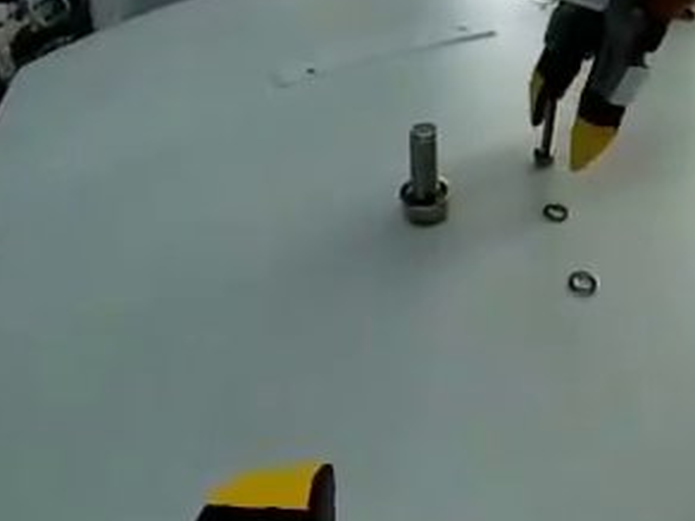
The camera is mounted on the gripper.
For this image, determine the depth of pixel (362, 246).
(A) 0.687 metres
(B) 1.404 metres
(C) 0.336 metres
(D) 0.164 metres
(C)
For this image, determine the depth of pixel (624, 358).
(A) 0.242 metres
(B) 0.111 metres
(A)
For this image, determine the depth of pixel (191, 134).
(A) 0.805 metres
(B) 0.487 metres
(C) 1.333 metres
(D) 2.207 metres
(B)
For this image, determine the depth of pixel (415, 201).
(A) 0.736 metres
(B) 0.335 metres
(B)
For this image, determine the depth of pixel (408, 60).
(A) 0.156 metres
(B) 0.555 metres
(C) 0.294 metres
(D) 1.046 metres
(B)
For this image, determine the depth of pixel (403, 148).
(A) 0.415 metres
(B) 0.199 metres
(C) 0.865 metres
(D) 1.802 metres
(A)
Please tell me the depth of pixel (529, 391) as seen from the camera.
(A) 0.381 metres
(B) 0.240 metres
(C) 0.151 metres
(B)
